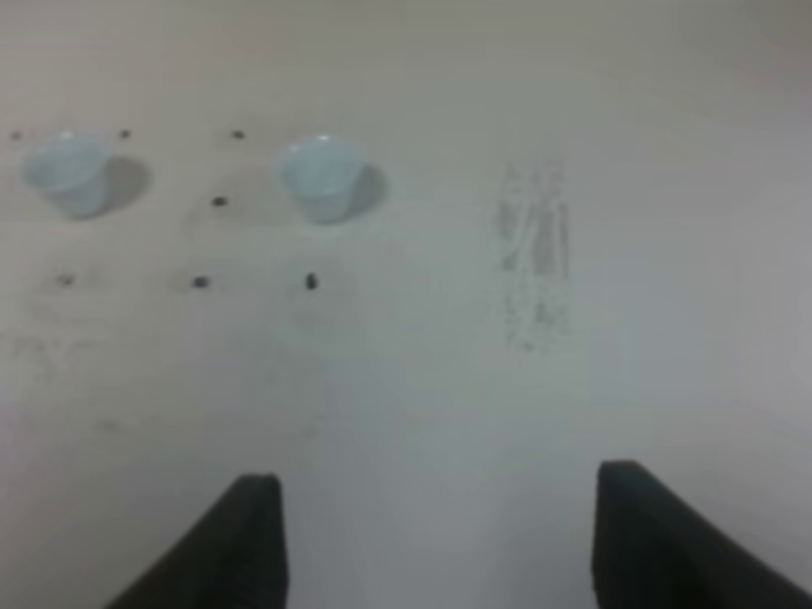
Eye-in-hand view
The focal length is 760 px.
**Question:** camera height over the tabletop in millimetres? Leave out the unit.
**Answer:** 351

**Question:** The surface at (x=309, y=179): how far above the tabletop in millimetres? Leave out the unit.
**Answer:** 23

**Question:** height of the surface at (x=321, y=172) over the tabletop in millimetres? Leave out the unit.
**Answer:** 25

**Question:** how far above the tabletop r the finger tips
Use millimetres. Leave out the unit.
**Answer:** 239

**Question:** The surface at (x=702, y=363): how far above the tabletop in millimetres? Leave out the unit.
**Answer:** 0

